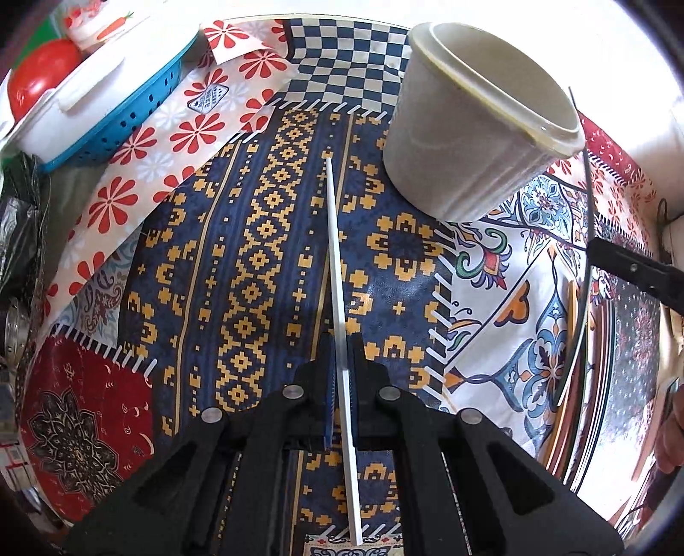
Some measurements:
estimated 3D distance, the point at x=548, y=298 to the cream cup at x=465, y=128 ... 141 millimetres.
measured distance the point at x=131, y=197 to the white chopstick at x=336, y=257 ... 134 millimetres.
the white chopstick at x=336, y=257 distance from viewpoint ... 134 millimetres.
